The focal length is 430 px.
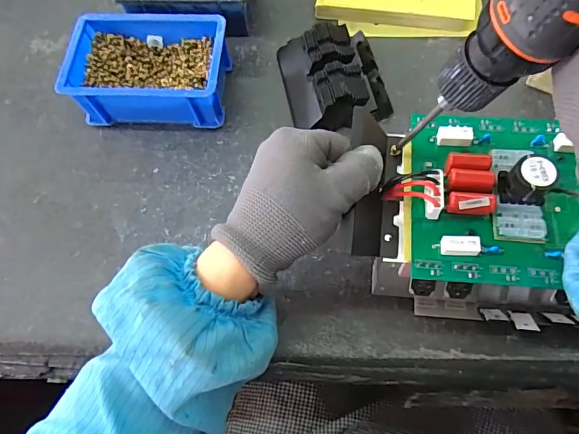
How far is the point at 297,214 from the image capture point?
0.250 meters

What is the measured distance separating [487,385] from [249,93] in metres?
0.350

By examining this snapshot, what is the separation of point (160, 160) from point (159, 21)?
0.145 metres

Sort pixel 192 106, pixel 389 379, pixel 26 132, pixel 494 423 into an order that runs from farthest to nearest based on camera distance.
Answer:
pixel 494 423
pixel 26 132
pixel 192 106
pixel 389 379

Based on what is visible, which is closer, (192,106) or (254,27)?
(192,106)

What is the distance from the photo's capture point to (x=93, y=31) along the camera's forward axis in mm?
445

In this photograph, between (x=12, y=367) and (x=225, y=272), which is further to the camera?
(x=12, y=367)

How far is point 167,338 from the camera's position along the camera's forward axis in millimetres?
231

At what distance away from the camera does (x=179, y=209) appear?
0.402 m

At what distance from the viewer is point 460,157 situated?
0.278 m

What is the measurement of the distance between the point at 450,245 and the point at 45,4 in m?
0.542

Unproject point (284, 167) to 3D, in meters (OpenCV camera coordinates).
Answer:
(-0.002, -0.029, 0.257)

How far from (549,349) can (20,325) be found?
1.396 feet

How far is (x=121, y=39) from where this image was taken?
44.8 cm

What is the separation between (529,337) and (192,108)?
350mm

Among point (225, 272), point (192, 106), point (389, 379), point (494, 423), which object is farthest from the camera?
point (494, 423)

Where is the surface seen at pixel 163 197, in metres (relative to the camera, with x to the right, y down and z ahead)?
(-0.117, -0.018, 0.409)

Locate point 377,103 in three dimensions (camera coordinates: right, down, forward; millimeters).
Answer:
(89, -113, 429)

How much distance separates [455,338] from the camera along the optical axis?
1.106ft

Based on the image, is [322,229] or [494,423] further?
[494,423]

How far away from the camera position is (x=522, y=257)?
0.870 ft

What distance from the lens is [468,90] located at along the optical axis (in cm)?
20.9

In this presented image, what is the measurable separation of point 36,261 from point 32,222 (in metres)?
0.038
